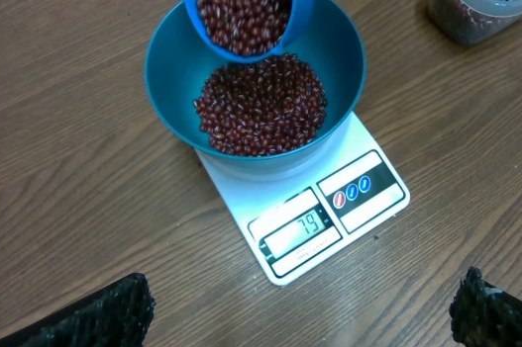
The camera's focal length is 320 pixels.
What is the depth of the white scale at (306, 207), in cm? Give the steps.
True size ≈ 15.2 cm
Edges: (235, 221), (374, 140)
Apparent size = √((374 - 235)² + (221 - 140)²) = 161 px
Distance from the camera = focal length · true size / apparent size = 320 · 15.2 / 161 = 30.2 cm
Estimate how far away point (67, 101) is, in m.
0.343
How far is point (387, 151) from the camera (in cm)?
33.4
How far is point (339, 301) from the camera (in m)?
0.285
